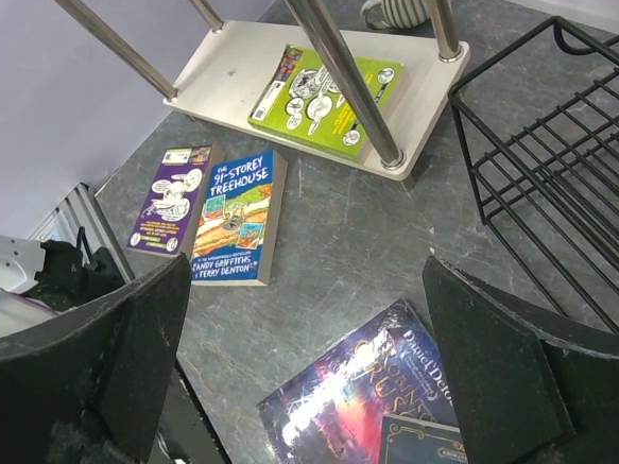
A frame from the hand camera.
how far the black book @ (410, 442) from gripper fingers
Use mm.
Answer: 326 mm
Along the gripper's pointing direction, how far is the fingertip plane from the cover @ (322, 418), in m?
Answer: 0.039 m
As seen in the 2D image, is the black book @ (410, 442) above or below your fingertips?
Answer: below
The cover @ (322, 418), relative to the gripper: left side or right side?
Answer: right
